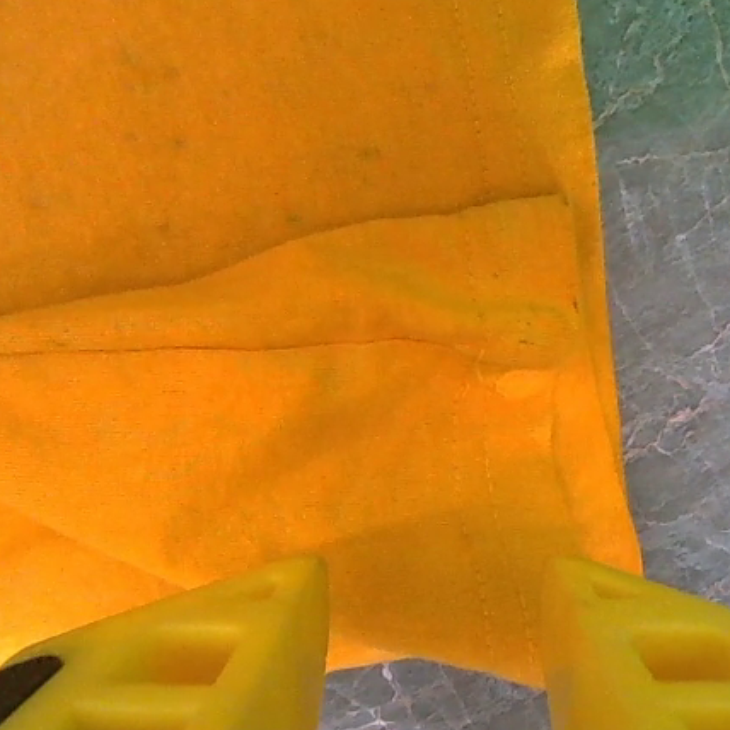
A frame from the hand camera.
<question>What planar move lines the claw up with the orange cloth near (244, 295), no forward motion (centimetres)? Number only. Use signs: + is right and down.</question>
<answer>-3.3, -2.9</answer>
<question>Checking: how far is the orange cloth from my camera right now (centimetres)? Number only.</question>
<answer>11.5</answer>
